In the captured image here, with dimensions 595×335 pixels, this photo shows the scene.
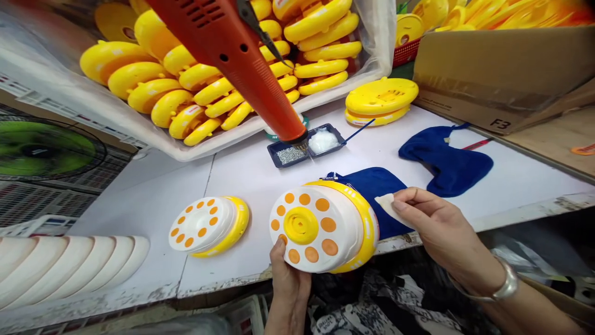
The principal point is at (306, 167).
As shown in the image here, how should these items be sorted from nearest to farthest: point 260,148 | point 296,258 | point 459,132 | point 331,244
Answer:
point 331,244 → point 296,258 → point 459,132 → point 260,148

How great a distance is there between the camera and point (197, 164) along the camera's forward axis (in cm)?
70.4

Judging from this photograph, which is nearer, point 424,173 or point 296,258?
point 296,258

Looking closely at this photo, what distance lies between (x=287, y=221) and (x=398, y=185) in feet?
0.84

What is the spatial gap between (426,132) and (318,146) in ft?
0.91

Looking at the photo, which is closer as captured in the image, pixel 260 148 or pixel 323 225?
pixel 323 225

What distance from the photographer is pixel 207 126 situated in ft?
1.71

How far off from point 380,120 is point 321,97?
0.696ft

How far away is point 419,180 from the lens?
12.37 inches

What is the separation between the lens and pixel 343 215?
7.33 inches

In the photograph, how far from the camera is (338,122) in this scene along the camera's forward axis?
57.3 cm

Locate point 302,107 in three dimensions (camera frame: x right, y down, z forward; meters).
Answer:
(-0.014, -0.265, 0.490)

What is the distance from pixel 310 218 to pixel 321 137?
12.87 inches

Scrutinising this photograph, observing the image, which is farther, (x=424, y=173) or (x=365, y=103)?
(x=365, y=103)

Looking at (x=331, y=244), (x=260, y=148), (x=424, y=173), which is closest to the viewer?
(x=331, y=244)

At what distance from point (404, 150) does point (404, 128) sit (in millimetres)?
133

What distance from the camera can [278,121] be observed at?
162mm

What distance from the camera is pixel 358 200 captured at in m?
0.22

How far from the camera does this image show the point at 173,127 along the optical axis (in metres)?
0.48

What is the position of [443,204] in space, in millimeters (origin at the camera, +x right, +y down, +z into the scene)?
(159, 57, 169)

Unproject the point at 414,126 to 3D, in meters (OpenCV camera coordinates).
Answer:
(0.304, -0.150, 0.413)

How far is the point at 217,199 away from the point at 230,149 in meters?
0.41

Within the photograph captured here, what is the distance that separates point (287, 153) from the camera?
1.595 feet
